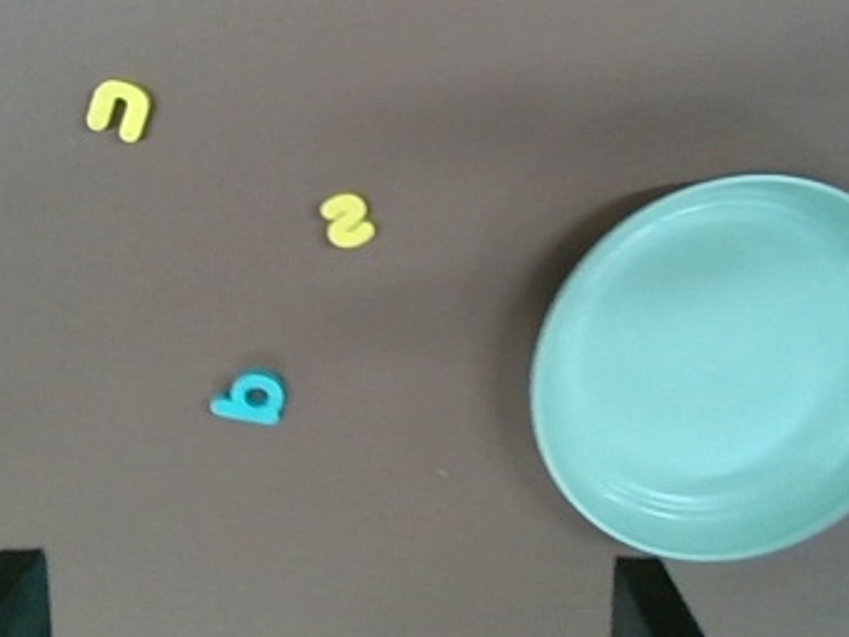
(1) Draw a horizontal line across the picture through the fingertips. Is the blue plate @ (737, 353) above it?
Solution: Yes.
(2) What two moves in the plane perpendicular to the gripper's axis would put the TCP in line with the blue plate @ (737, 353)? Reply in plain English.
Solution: To center the blue plate @ (737, 353) on the tool axis, the gripper moves 7.1 in right and 1.5 in down.
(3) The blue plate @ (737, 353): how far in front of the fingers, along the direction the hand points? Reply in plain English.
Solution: The axial distance from the jaws to the blue plate is 12.2 in.
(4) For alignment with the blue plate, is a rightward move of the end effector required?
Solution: yes
